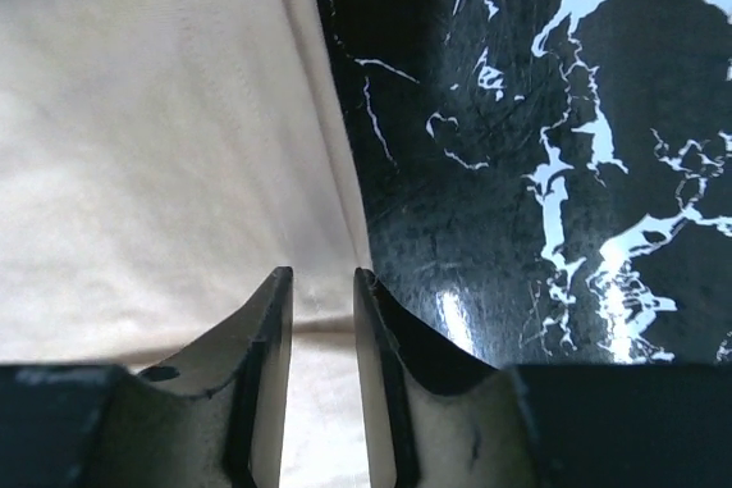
the flat tan t-shirt @ (105, 159) sideways distance from gripper = Left by 6.0 cm
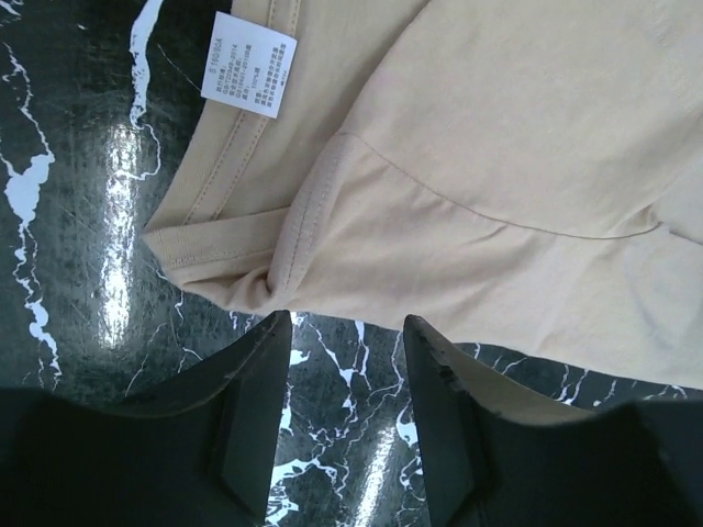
the tan t-shirt @ (493, 198) sideways distance from gripper = Right by 7.6 cm
